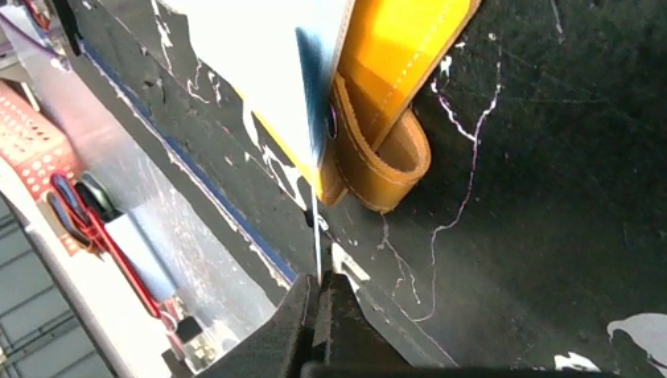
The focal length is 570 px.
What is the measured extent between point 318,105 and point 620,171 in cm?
7.3

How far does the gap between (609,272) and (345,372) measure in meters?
0.094

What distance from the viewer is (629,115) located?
0.090 m

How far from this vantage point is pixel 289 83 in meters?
0.169

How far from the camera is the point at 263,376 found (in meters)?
0.078

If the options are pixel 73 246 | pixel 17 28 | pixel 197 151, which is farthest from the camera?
pixel 73 246

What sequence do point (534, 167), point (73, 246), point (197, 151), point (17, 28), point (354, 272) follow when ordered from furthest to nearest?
1. point (73, 246)
2. point (17, 28)
3. point (197, 151)
4. point (354, 272)
5. point (534, 167)

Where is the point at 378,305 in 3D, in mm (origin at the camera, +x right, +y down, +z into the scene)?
(17, 44, 213)

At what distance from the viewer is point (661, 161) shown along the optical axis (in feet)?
0.294

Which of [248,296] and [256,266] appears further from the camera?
[248,296]

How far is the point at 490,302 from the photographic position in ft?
0.490

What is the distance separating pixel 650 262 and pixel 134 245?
665 millimetres

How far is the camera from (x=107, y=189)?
2.367 ft

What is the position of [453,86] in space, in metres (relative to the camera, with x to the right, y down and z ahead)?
(0.025, -0.021, 0.121)

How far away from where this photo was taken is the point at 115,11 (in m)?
0.293

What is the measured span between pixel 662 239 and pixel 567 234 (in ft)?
0.066

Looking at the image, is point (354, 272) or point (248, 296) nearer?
point (354, 272)

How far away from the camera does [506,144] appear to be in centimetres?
11.7

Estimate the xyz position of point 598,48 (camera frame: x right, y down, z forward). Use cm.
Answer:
(4.2, -2.2, 8.9)

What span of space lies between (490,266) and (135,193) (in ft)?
1.553

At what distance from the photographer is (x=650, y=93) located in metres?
0.086

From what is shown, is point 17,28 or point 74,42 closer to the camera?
point 74,42

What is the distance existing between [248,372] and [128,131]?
369 millimetres
